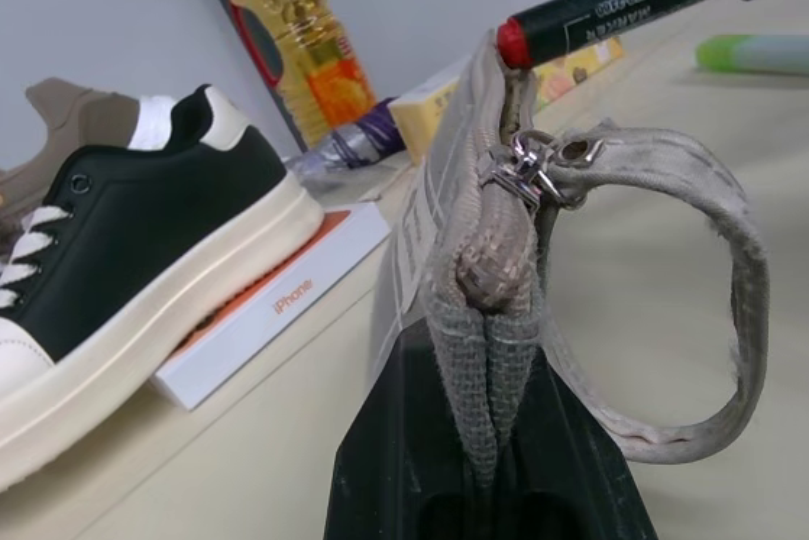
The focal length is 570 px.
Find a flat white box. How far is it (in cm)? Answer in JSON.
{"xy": [265, 297], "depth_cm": 33.5}
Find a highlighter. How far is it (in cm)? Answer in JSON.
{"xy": [786, 52], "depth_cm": 32.6}
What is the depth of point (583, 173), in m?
0.068
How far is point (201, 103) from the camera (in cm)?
34.2
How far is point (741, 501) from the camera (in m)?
0.135
